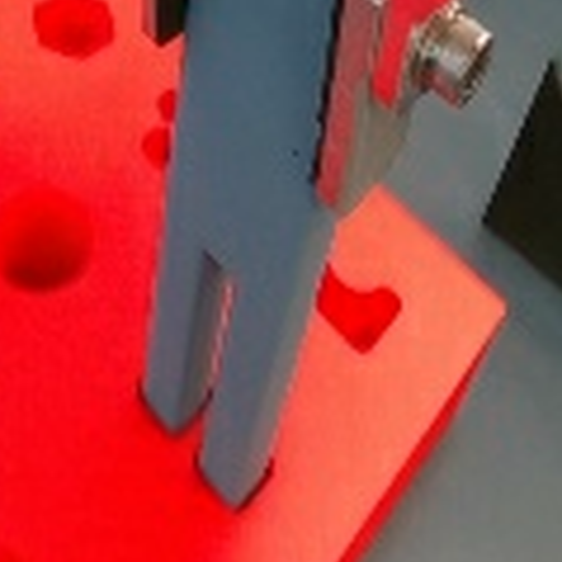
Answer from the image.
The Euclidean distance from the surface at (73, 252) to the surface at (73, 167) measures 2.3 centimetres.
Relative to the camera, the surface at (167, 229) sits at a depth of 17.7 centimetres.
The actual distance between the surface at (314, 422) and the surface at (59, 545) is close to 7.9 centimetres.
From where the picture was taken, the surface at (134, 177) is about 26.3 centimetres away.
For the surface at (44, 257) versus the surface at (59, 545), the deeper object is the surface at (44, 257).
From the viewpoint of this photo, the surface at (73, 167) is 25.9 centimetres away.
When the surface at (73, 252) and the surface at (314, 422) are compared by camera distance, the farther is the surface at (73, 252).
